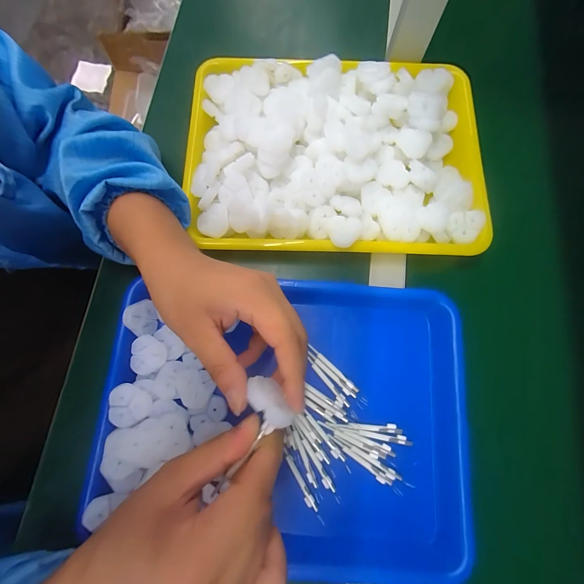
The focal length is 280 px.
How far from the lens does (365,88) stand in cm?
32.9

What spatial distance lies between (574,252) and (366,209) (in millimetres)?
961

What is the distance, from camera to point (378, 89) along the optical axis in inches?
12.71

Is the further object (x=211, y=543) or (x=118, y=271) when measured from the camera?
(x=118, y=271)

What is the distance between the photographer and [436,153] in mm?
339

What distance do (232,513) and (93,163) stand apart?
0.910ft

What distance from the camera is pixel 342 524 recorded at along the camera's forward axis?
254 millimetres

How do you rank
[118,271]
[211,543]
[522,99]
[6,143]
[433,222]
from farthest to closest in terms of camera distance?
1. [522,99]
2. [118,271]
3. [433,222]
4. [6,143]
5. [211,543]

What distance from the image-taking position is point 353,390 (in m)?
0.281

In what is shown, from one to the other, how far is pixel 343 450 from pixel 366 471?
2.8 centimetres

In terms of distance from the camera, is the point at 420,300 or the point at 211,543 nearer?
the point at 211,543

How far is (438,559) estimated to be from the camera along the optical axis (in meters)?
0.235

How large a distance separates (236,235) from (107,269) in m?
0.171

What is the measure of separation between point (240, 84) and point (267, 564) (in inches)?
17.87

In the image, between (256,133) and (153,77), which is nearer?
(256,133)

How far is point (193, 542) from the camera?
13.7cm

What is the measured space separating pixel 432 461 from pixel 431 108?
363 mm

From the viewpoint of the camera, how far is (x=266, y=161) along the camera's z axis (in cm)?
30.8

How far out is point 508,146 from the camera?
769 millimetres

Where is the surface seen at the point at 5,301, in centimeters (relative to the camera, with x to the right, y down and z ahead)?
(-27.5, 0.9, 27.2)

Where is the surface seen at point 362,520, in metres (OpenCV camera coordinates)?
(0.063, 0.205, 0.255)

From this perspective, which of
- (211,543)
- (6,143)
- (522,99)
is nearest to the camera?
(211,543)

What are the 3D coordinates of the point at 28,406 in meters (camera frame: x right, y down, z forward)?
(-0.262, 0.114, 0.282)
